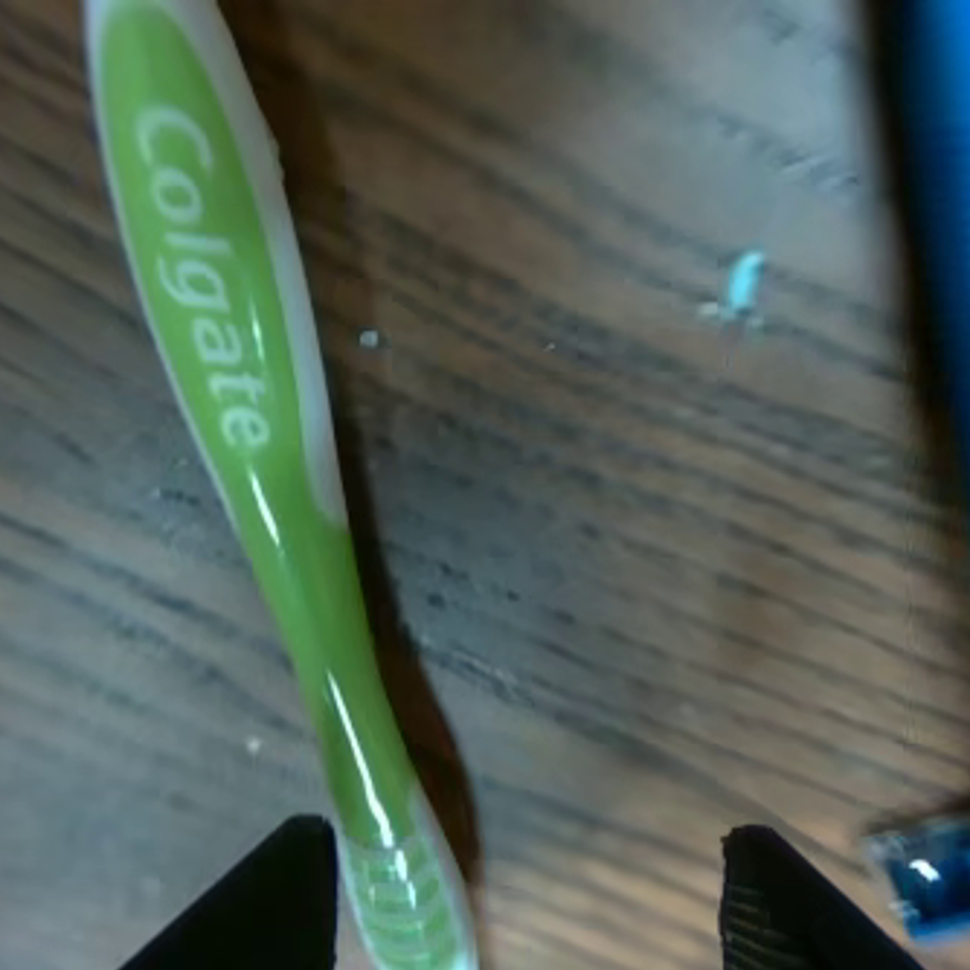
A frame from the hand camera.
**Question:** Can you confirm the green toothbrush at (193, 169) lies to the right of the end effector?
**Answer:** No.

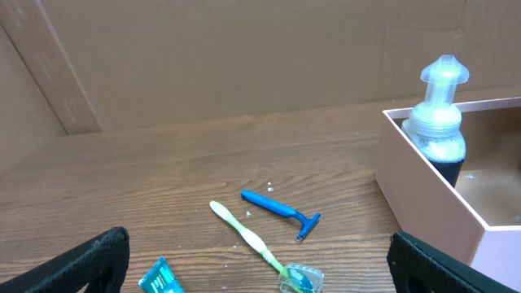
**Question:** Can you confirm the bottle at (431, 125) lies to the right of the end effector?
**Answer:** Yes.

